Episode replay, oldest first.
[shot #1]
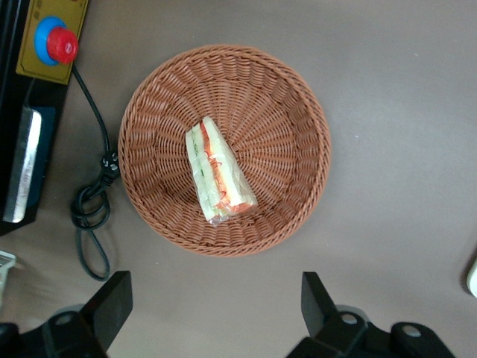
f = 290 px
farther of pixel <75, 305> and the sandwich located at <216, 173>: pixel <75, 305>
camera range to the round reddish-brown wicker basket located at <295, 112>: 0.41 meters
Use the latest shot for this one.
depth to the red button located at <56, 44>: 0.35 meters
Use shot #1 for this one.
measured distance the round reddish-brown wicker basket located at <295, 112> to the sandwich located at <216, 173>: 0.15 meters
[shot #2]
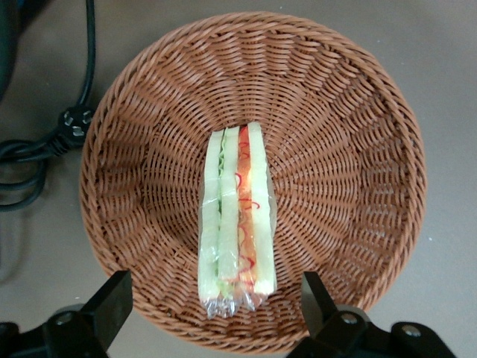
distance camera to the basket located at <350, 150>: 0.28 meters
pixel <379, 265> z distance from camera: 0.26 meters
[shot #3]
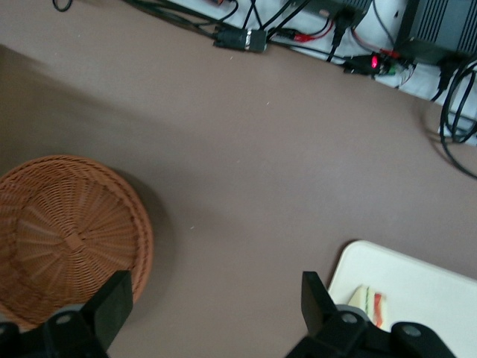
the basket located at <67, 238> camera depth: 0.50 meters
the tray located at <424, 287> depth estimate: 0.51 meters
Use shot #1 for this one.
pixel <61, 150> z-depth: 0.46 meters
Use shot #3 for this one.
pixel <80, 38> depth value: 0.51 meters
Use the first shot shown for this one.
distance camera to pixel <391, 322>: 0.50 meters
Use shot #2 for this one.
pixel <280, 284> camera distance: 0.30 meters
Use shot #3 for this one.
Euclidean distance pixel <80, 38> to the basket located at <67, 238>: 0.35 meters
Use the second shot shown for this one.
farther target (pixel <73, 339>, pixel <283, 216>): pixel <283, 216>
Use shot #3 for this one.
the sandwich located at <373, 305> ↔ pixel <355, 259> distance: 0.08 meters
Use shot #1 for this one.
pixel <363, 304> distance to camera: 0.50 meters
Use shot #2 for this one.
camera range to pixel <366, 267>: 0.27 meters
